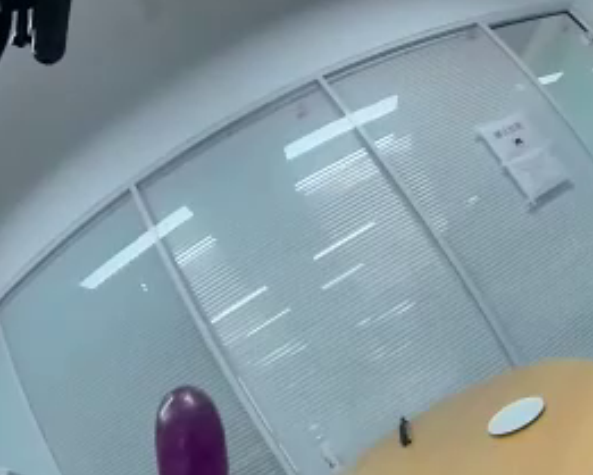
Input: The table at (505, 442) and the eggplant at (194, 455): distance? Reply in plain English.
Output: Roughly 0.72 m.
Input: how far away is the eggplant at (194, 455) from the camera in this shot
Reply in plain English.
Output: About 0.18 m.
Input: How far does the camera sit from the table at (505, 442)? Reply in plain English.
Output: 0.57 m from the camera.
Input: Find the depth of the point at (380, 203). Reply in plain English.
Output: Approximately 1.58 m.
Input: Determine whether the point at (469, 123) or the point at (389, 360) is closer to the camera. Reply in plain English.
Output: Looks like the point at (389, 360).
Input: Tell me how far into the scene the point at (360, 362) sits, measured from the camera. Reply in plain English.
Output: Depth: 1.33 m.
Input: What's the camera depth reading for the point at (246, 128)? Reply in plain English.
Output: The depth is 1.82 m.
